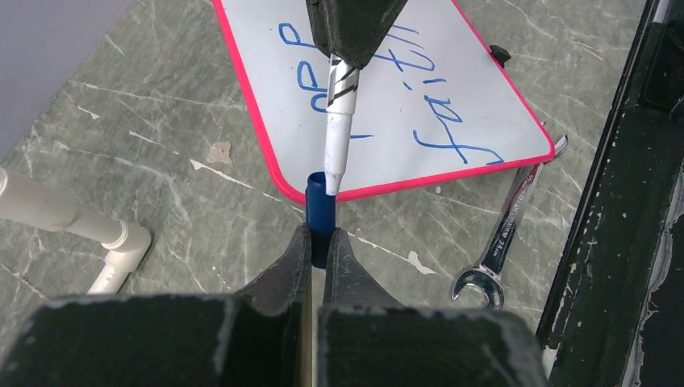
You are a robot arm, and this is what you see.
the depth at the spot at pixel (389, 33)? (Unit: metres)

I'd estimate 0.337 metres.

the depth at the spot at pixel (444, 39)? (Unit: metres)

I'd estimate 0.372 metres.

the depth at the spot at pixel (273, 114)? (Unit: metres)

I'd estimate 0.233 metres.

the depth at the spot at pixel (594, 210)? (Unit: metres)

I'd estimate 0.346 metres.

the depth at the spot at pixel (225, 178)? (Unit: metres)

I'd estimate 0.426 metres.

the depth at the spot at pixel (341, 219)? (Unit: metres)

I'd estimate 0.386 metres.

